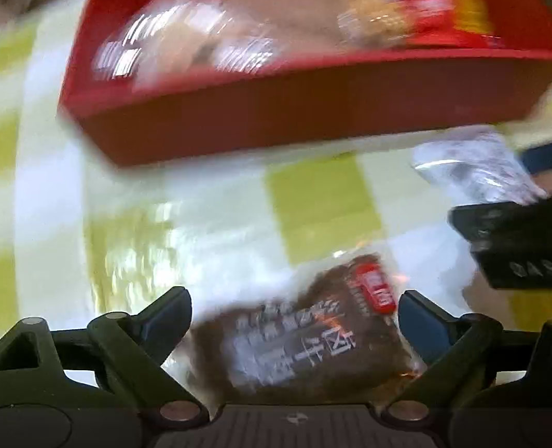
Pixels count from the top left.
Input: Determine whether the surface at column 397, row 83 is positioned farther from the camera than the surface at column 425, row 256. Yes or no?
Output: No.
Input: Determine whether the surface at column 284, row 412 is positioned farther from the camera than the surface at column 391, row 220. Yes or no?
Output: No.
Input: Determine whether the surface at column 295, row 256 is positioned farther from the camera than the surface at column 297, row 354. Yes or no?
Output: Yes.
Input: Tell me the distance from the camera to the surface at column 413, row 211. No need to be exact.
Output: 207 mm.
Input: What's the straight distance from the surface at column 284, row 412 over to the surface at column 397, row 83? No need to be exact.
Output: 159 mm.
